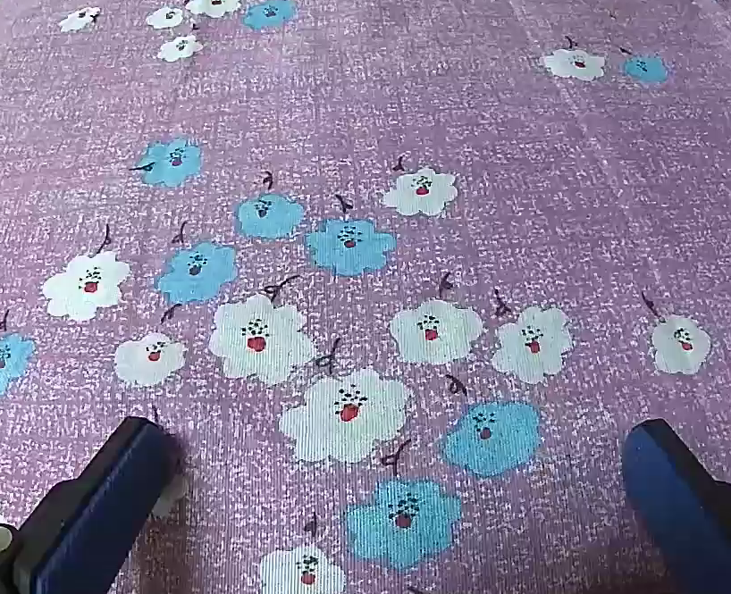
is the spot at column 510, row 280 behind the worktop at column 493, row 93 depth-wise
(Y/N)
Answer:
N
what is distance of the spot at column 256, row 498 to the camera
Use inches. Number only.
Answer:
4.3
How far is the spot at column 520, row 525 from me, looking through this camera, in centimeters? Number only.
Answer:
10.3
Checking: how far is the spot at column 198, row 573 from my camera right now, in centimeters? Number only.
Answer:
10.0
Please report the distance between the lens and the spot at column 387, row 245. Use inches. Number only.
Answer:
5.7
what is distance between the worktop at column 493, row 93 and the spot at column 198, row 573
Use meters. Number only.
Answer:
0.170
